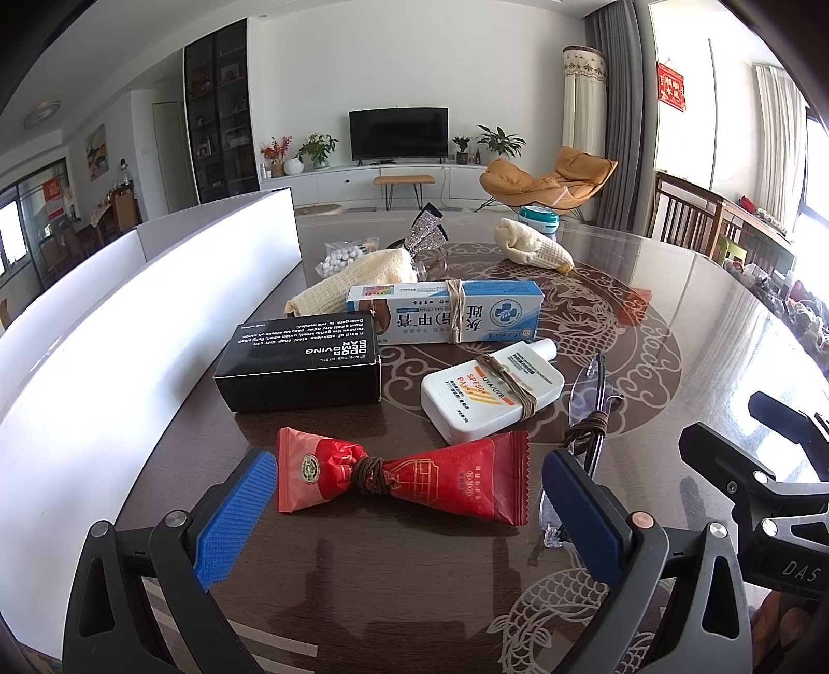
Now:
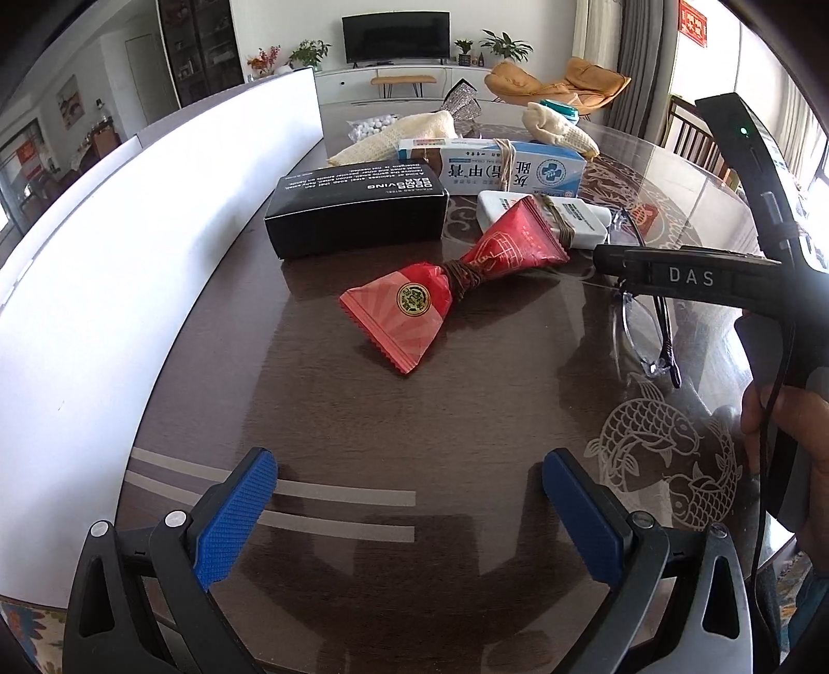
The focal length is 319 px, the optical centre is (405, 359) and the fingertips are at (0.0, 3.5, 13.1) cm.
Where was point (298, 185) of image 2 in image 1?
[248, 340]
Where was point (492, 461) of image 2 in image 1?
[390, 632]
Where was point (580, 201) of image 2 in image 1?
[533, 348]
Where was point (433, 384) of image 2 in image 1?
[345, 559]
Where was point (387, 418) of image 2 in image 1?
[300, 583]
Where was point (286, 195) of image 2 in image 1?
[236, 351]
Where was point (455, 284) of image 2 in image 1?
[357, 481]
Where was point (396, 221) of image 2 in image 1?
[331, 387]
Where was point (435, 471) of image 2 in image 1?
[336, 633]
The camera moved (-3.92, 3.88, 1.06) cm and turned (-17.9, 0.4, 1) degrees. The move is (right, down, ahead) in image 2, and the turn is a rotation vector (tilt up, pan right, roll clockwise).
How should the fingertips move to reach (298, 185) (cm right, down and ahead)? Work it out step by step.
In image 1: (248, 340)
Lens distortion: significant, but it mostly cancels in the depth
With the camera's turn undone = (248, 340) rotated by (17.9, -0.4, -1) degrees = (233, 237)
Disparity in x = 233 - 298 = -65 px
Pixels from centre = 233 - 405 = -172 px
Depth = (focal length * move right - pixels from centre * move ahead) / disparity = (319 * (-3.92) - (-172) * 1.06) / (-65) = (-1250.48 - (-182.32)) / (-65) = -1068.16 / (-65) = 16.4 cm
Right of the camera ~ -6.5 cm
Down from the camera ~ -10.5 cm
From the fingertips = (right, down, depth) - fingertips = (-6.5, -10.5, 16.4) - (0.0, 3.5, 13.1) = (-6.5, -14.0, 3.3) cm
Between the fingers? no
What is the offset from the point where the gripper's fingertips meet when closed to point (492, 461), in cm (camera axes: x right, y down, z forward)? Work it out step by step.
In image 1: (390, 632)
Lens distortion: too large to triangulate
Depth by eye ~ 11.6 cm
Right of the camera ~ 3.4 cm
Down from the camera ~ 3.9 cm
From the fingertips = (right, down, depth) - fingertips = (3.4, 3.9, 11.6) - (0.0, 3.5, 13.1) = (3.4, 0.4, -1.5) cm
Between the fingers? maybe
